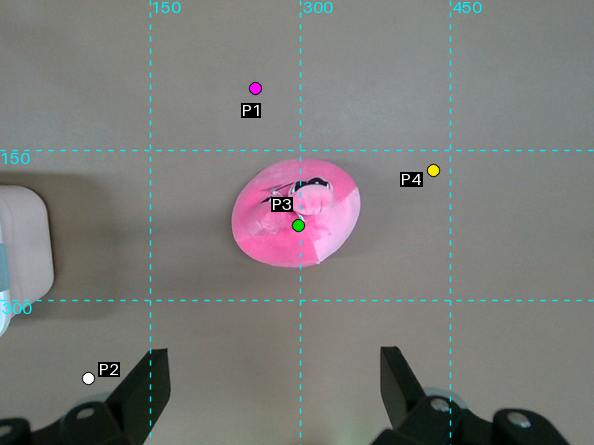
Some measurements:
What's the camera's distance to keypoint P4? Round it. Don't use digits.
fifty-eight centimetres

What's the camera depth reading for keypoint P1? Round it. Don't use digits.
fifty-six centimetres

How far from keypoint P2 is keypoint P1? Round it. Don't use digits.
sixty-one centimetres

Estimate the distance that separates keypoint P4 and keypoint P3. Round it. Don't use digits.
twenty-seven centimetres

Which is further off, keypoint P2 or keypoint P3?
keypoint P2

